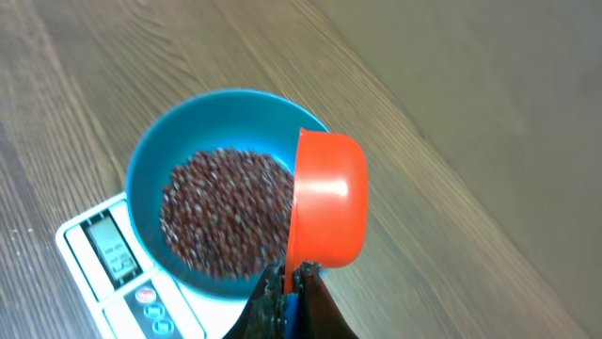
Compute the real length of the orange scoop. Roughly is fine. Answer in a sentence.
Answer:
The real-world length of the orange scoop comes to approximately 0.06m.
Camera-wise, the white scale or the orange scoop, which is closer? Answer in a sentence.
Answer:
Of the white scale and the orange scoop, the one in front from the camera's view is the orange scoop.
